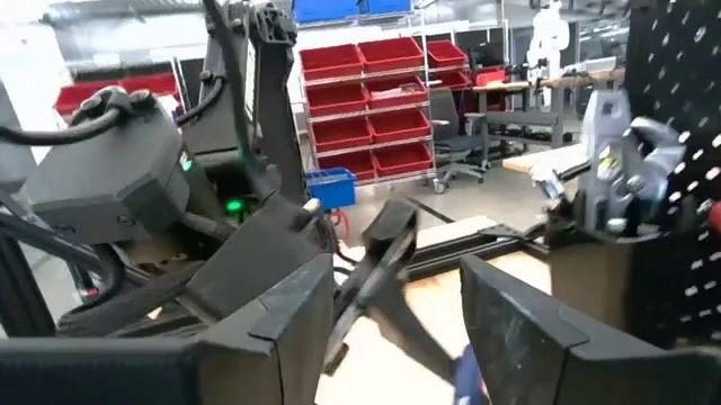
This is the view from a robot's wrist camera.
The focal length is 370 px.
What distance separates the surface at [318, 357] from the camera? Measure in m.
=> The surface at [318, 357] sits about 0.09 metres away.
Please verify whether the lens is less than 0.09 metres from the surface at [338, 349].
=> Nope
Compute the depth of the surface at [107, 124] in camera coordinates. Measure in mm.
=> 162 millimetres or so.
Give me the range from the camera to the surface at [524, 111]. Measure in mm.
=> Around 3657 millimetres.
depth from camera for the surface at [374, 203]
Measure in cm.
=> 359 centimetres.
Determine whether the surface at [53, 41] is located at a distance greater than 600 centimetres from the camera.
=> Nope
